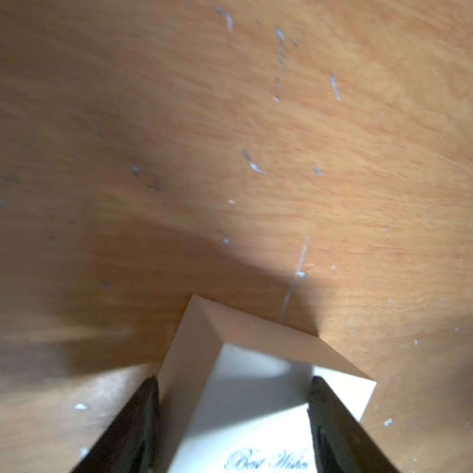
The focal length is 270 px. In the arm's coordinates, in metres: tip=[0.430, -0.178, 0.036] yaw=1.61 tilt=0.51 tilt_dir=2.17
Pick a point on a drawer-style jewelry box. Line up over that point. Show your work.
Drawer-style jewelry box: pixel (250, 410)
Where the gripper would land: (223, 386)
Gap right in the picture ≈ 0.004 m
Gap up in the picture ≈ 0.000 m
Picture right, in the arm's axes = (cos(yaw), sin(yaw)) = (cos(1.61), sin(1.61)) = (-0.039, 0.999)
Picture up, in the arm's axes = (-sin(yaw), cos(yaw)) = (-0.999, -0.039)
Move = gap right × picture right + gap up × picture up = 0.004 × (-0.039, 0.999) + 0.000 × (-0.999, -0.039) = (0.000, 0.004) m
Target = tip + move = (0.430, -0.178) + (0.000, 0.004) = (0.430, -0.174) m
Distance to move = √(0.000² + 0.004²) = 0.004 m
Lined up before the move (within 0.02 m)? 0.004 < 0.02, so yes
